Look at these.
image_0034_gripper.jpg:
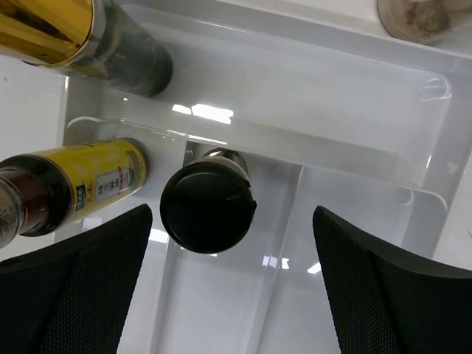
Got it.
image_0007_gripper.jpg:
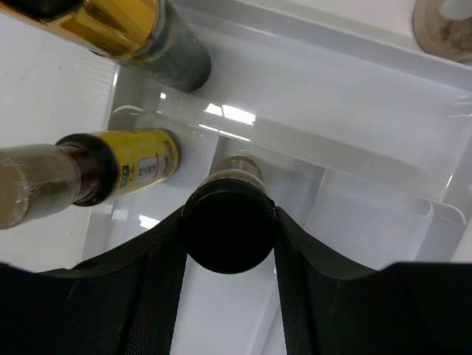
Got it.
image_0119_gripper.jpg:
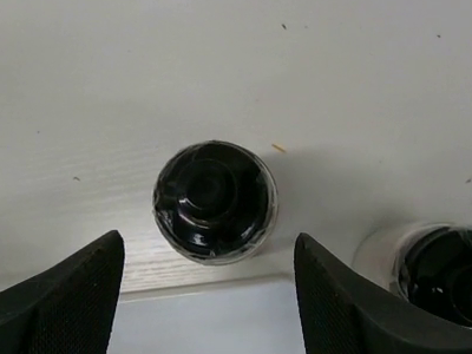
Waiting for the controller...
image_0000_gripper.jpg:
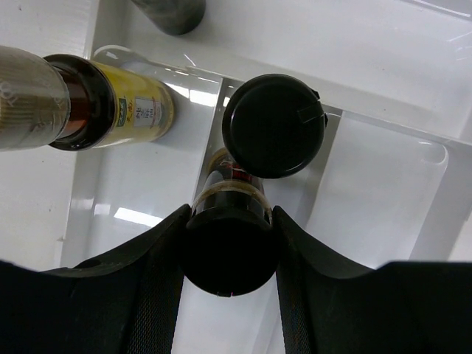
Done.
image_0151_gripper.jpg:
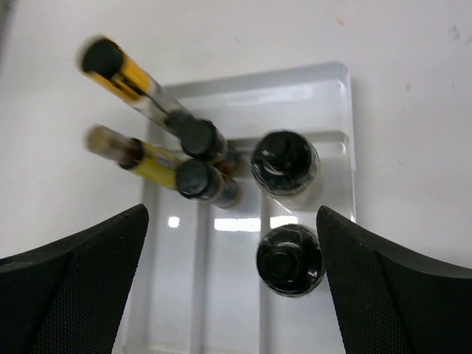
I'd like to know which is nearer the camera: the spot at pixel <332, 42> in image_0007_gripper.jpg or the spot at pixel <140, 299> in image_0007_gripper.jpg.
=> The spot at pixel <140, 299> in image_0007_gripper.jpg.
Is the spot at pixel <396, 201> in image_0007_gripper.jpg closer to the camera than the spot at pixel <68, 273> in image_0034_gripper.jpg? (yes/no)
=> No.
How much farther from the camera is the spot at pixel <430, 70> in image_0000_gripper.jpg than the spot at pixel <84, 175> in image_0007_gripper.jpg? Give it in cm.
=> 8.6 centimetres.
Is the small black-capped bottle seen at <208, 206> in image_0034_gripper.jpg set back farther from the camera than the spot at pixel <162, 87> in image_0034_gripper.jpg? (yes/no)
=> No.
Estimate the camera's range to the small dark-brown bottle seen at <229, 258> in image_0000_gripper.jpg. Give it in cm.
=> 10.8 centimetres.
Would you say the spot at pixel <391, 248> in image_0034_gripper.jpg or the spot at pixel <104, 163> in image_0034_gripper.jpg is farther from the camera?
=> The spot at pixel <104, 163> in image_0034_gripper.jpg.
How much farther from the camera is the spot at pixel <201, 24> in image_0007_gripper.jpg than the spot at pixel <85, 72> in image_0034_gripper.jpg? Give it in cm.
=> 10.0 centimetres.
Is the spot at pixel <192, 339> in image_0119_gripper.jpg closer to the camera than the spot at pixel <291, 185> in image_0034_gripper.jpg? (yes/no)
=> No.
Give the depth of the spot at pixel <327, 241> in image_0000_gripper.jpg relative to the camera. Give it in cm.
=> 23.4 centimetres.
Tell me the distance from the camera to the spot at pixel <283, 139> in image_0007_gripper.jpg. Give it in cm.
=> 23.5 centimetres.
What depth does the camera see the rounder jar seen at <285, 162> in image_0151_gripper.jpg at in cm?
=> 24.1 centimetres.
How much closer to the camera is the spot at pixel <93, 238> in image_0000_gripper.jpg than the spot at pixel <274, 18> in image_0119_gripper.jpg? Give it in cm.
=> 10.8 centimetres.
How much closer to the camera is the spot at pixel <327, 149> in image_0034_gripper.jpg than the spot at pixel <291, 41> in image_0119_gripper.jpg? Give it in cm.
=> 11.3 centimetres.
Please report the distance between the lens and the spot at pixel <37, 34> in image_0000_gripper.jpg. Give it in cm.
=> 20.6 centimetres.
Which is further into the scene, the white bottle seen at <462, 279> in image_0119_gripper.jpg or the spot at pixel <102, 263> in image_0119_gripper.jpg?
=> The white bottle seen at <462, 279> in image_0119_gripper.jpg.
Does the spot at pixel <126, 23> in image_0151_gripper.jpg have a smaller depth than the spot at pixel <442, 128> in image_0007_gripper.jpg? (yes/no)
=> No.
